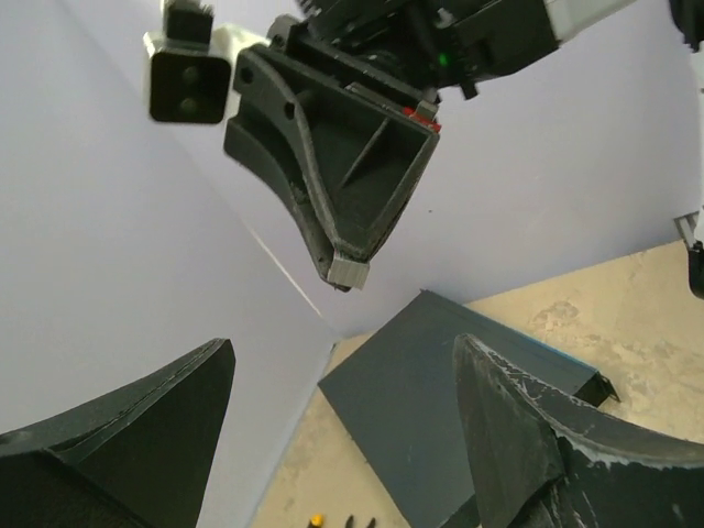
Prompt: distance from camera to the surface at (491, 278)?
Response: Somewhere near 35 in.

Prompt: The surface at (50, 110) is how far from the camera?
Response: Around 30 in.

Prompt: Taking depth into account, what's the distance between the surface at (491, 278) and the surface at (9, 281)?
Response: They're about 31 in apart.

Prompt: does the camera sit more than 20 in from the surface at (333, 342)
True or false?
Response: true

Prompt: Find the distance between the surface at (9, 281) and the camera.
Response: Looks like 26 in.

